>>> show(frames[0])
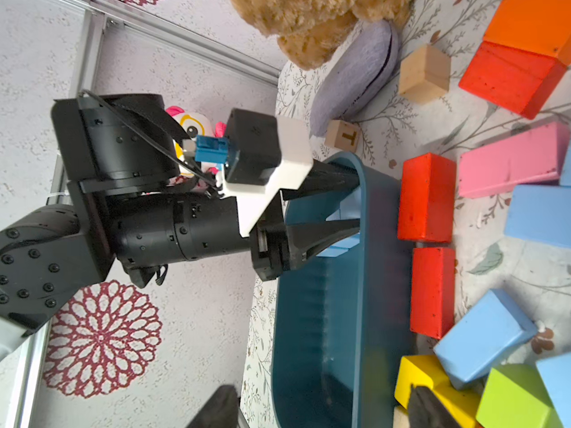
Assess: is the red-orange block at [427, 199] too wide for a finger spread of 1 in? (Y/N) Y.
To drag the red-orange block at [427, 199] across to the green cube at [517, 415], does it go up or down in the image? down
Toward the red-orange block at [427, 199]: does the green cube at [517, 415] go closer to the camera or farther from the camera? farther
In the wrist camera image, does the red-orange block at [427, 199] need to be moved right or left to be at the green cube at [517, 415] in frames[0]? right
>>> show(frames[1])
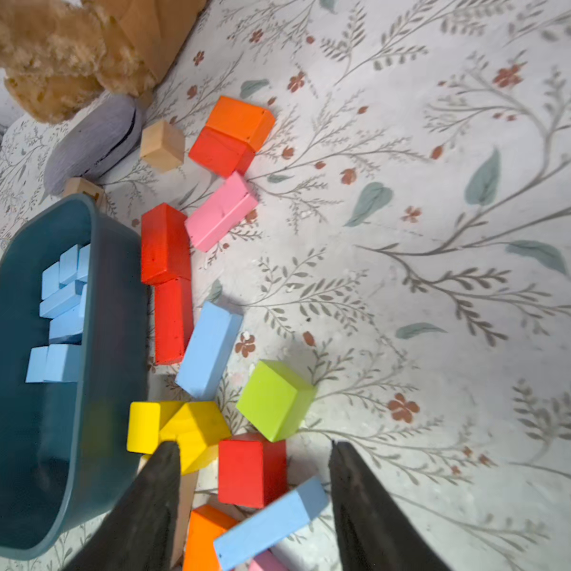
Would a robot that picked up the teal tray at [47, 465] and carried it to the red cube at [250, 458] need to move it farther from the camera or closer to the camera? closer
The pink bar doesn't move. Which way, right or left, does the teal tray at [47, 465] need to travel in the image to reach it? right
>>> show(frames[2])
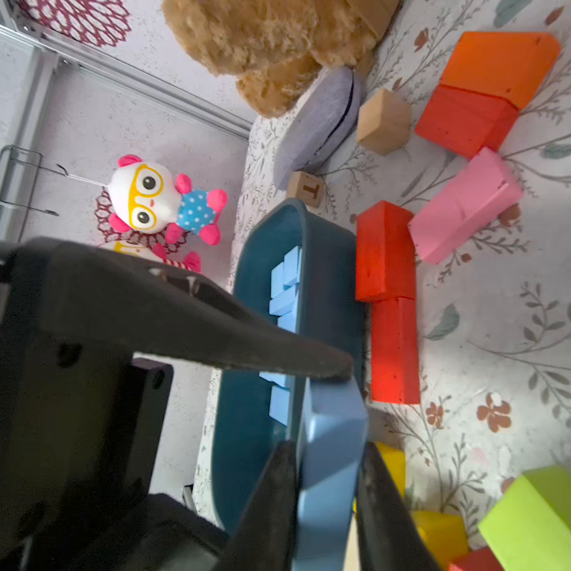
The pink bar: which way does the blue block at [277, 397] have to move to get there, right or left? right
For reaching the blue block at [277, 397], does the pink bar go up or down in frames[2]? down
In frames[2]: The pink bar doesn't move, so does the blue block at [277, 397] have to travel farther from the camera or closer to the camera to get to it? closer
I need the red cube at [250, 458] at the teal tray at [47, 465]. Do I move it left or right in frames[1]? left
